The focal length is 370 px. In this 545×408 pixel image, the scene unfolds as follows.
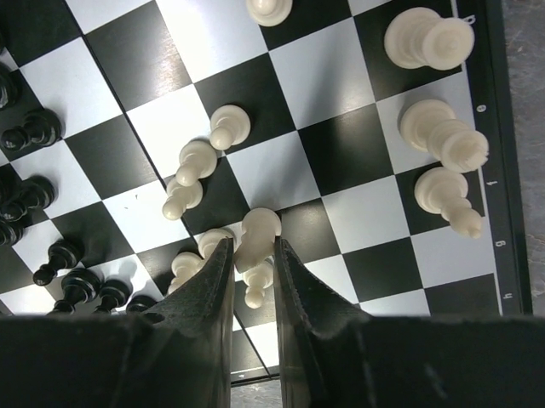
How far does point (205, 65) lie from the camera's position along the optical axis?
139mm

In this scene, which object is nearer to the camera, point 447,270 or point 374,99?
point 374,99

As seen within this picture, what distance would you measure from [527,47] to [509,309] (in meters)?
0.120

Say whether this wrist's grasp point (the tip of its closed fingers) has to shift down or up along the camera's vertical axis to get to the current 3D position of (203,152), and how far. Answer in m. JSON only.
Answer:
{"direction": "up", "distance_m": 0.039}

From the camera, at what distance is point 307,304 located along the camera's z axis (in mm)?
83

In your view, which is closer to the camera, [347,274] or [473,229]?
[473,229]

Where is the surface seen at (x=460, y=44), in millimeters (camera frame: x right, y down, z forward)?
(48, -41, 96)

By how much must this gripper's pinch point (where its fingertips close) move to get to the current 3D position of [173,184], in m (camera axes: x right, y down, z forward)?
(-0.036, -0.027, 0.008)

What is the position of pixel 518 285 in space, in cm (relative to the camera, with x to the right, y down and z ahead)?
(11.5, 3.8, 17.4)

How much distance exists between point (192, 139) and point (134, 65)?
0.117ft

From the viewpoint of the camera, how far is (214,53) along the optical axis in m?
0.136

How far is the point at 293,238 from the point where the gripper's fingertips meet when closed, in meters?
0.028

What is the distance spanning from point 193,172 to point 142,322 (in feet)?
0.352

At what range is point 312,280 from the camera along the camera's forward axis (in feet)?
0.326

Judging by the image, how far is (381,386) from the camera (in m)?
0.031

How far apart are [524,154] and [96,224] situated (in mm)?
199

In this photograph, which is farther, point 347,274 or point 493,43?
point 347,274

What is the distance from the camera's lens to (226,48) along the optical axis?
135 millimetres

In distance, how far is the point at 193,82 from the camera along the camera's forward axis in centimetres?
14.2

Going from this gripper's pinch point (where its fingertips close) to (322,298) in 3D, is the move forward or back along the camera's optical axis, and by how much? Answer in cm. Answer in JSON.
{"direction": "back", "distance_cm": 6.3}

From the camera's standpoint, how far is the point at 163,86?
0.143 meters

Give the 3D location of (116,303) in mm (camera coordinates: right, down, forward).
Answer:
(-82, 52, 188)

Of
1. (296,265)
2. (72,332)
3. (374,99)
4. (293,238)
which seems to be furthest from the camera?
(293,238)

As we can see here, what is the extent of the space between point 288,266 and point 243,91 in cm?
7.2

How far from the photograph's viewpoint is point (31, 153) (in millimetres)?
160

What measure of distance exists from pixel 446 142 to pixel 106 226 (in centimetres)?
15.0

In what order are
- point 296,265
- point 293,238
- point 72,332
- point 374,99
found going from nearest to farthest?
point 72,332 → point 296,265 → point 374,99 → point 293,238
